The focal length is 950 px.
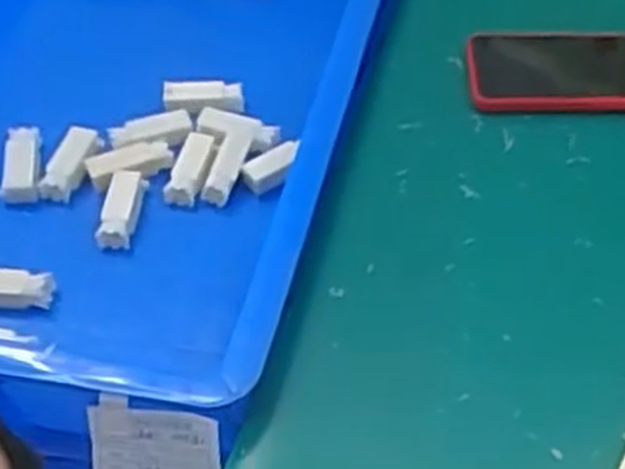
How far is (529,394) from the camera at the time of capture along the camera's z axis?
55.1 centimetres

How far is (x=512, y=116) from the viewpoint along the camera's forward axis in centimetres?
70.3

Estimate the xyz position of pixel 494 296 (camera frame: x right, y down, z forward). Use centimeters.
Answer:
(11.7, 4.0, 60.6)

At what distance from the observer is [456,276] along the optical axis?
618 millimetres

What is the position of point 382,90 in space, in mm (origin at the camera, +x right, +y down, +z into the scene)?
(54, -108, 731)

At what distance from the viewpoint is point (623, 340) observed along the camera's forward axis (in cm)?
57.1

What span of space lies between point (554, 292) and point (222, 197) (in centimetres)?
28.0

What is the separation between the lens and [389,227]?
64.1 cm

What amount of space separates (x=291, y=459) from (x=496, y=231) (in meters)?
0.21

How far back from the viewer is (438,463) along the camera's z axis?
534 mm

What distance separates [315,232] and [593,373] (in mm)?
209

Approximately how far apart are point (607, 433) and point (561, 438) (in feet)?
0.09

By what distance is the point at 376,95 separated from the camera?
72.8 centimetres

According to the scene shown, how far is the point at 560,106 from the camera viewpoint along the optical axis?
27.72 inches

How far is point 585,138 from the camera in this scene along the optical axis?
688mm

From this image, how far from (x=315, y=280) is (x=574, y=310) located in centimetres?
16.7

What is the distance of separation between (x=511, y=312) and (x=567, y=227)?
0.259ft

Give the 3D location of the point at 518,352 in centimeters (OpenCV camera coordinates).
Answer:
(12.5, 7.2, 56.9)
